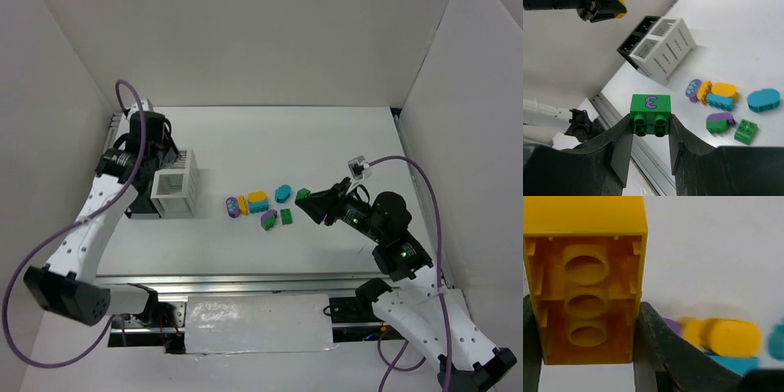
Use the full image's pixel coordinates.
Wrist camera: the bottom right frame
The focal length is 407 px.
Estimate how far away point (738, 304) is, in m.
0.474
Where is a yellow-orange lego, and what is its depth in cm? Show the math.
Position in the image: (583, 232)
Edge pixels: (526, 275), (642, 275)
Span in pixels = 642 − 526 = 116 px
Physical span ≈ 3.1 cm
Depth = focal length × physical span ÷ span in pixels = 407 × 3.1 ÷ 116 = 10.9 cm
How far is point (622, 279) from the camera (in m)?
0.118
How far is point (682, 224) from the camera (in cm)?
46.0
